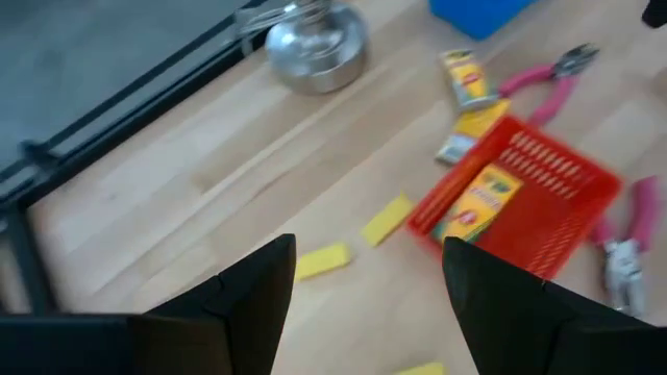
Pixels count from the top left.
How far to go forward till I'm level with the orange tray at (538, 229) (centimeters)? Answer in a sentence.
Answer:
Along where the gripper points, the separation between its tips and the orange tray at (538, 229) is 20.1 centimeters.
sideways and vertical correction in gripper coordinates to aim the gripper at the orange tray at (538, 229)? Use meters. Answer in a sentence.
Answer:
Move the gripper 0.187 meters to the right and 0.092 meters down.
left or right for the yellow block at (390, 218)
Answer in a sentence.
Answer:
With the gripper as reference, the yellow block at (390, 218) sits to the right.
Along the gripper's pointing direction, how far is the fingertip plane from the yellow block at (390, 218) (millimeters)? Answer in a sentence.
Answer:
Measured along the approach axis, the fingertips are short of the yellow block at (390, 218) by 221 millimeters.
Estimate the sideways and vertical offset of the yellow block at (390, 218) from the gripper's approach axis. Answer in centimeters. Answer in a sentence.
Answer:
It's 4.4 centimeters to the right and 8.9 centimeters down in the gripper's frame.
